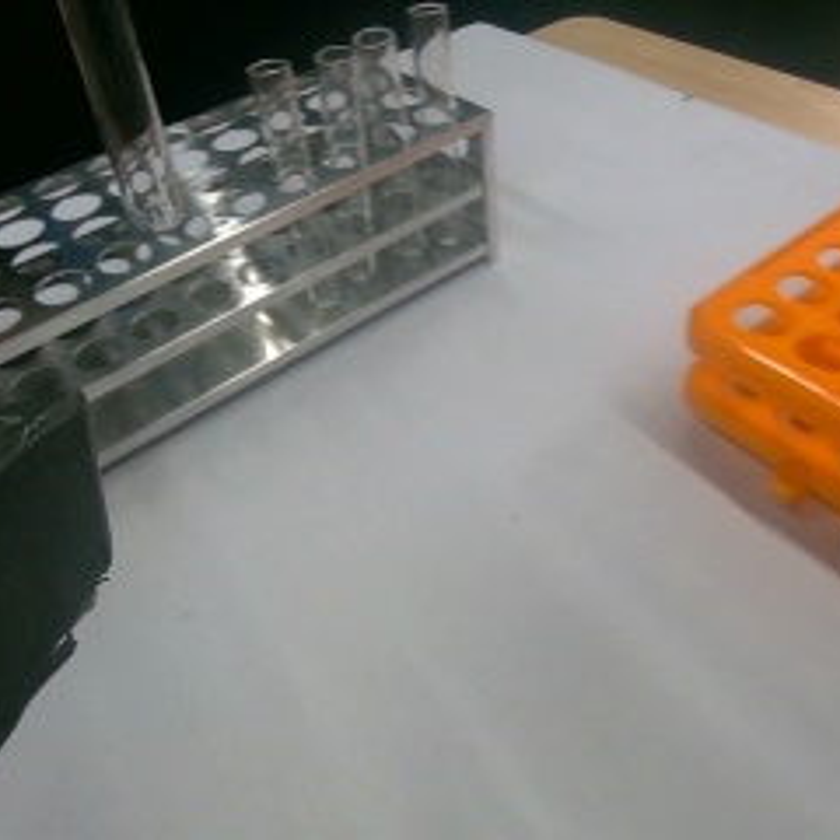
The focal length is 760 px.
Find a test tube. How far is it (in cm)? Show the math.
Pixel: (141, 169)
Opposite edges: (97, 121), (154, 104)
Apparent span = sqrt((154 - 97)**2 + (121 - 104)**2) = 59 px
Real span ~ 2.0 cm
Depth = focal length * real span / apparent span = 760 * 2.0 / 59 = 25.8 cm
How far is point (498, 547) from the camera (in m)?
0.251
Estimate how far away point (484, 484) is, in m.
0.270
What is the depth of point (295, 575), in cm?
25.2
